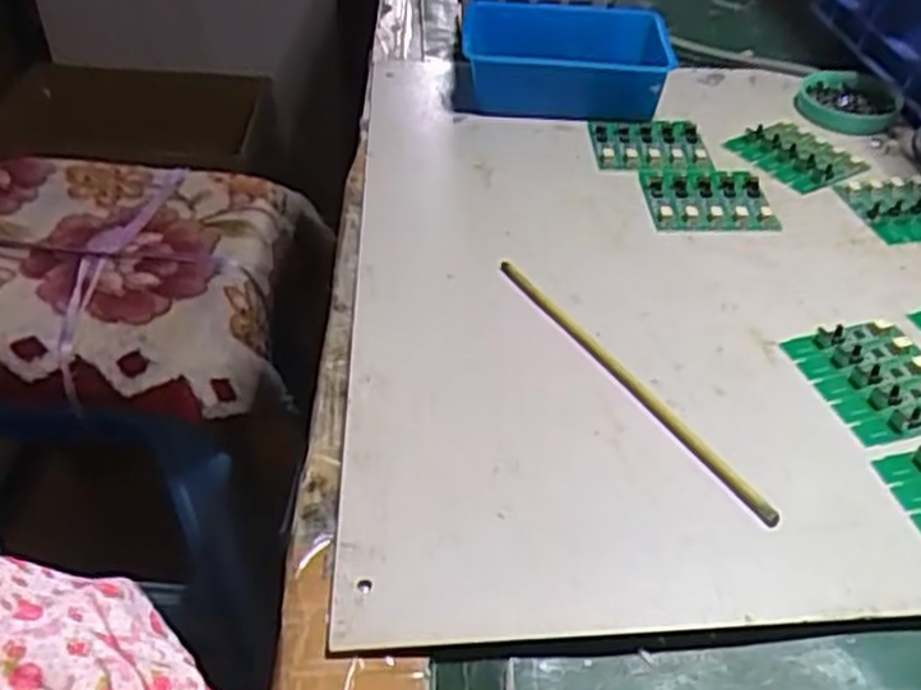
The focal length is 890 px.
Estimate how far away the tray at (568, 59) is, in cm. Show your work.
Opposite edges: (461, 51), (676, 64)
Actual size ≈ 14.2 cm
Apparent size = √((676 - 461)² + (64 - 51)²) = 215 px
Depth = focal length · actual size / apparent size = 890 · 14.2 / 215 = 58.8 cm
